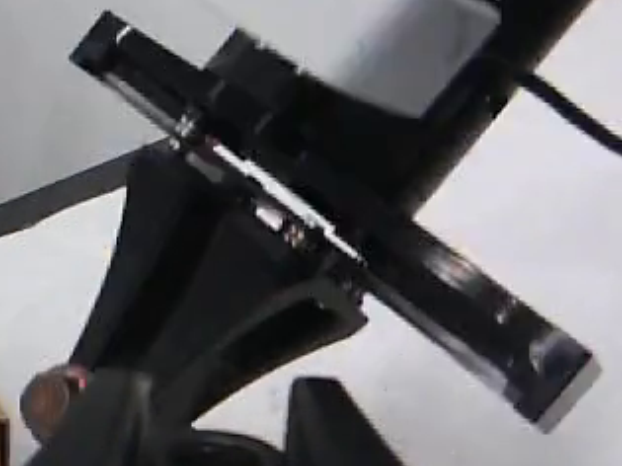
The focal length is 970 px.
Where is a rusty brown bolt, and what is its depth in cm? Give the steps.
Location: (54, 388)
Endpoints: (28, 427), (70, 365)
Apparent size = sqrt((70 - 28)**2 + (427 - 365)**2) = 75 px
Actual size ~ 1.9 cm
Depth = focal length * actual size / apparent size = 970 * 1.9 / 75 = 24.6 cm
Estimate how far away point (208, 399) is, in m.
0.246
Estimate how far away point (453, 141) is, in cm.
23.0
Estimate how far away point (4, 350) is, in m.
0.528
